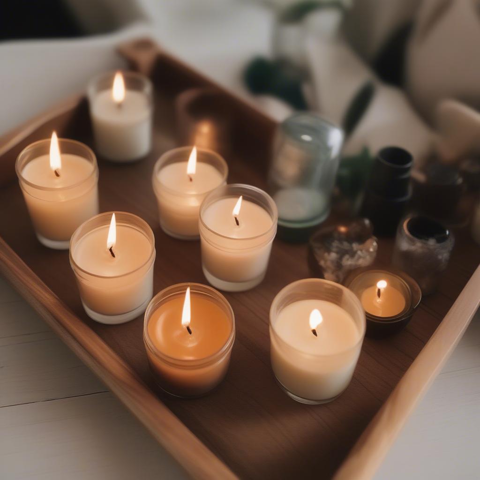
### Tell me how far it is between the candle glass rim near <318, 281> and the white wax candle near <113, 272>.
14.6 cm

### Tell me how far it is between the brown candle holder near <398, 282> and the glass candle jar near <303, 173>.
14.0 cm

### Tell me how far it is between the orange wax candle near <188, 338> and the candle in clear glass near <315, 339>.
8.5 cm

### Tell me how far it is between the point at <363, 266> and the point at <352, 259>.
1.0 cm

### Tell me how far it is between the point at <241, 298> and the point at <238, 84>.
37.4 cm

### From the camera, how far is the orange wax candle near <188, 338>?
61.2 cm

